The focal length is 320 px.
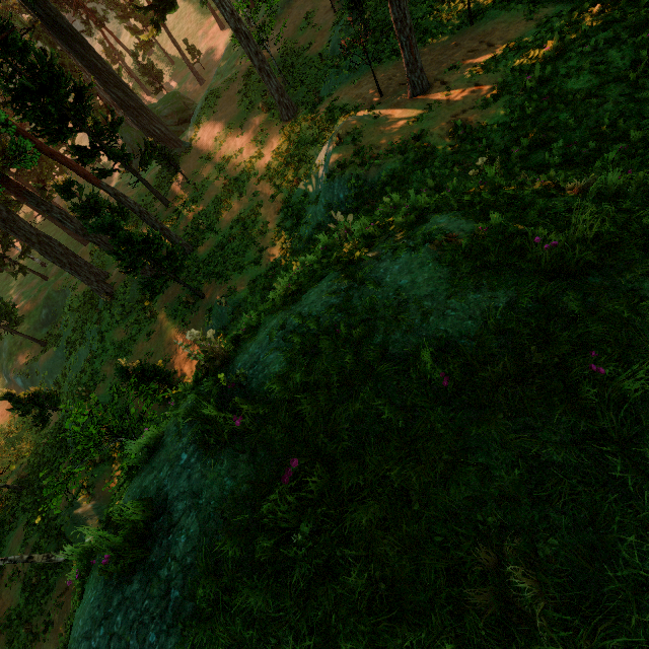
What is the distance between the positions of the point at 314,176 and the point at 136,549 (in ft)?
52.9

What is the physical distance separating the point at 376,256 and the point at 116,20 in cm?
9130

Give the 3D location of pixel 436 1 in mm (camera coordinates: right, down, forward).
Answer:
(5590, -16112, 16188)

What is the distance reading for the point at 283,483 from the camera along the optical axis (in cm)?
255

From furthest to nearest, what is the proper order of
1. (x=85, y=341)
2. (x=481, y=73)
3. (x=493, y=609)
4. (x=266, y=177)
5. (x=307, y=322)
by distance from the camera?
(x=85, y=341) → (x=266, y=177) → (x=481, y=73) → (x=307, y=322) → (x=493, y=609)

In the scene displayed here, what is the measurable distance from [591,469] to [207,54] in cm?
6085

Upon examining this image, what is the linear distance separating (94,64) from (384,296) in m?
30.9

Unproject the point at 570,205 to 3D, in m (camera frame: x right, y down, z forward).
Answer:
(3.04, -1.47, 4.01)

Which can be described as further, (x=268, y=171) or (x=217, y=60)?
(x=217, y=60)

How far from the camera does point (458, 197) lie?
6.09m

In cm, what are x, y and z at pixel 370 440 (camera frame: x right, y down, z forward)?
(38, 97, 270)

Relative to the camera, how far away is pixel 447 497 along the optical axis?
7.13 feet

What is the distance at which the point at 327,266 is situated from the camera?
579 cm

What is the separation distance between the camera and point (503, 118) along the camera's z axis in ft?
32.1

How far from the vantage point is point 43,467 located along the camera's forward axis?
20.0 meters

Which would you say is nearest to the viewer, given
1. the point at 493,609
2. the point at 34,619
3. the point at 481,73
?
the point at 493,609

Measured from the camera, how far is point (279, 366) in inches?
154

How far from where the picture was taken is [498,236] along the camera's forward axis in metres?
3.92

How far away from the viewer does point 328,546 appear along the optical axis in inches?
90.5

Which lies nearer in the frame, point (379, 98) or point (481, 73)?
point (481, 73)

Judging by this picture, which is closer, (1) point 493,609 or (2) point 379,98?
(1) point 493,609

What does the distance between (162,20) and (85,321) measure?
956 inches

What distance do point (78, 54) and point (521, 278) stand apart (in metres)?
32.1
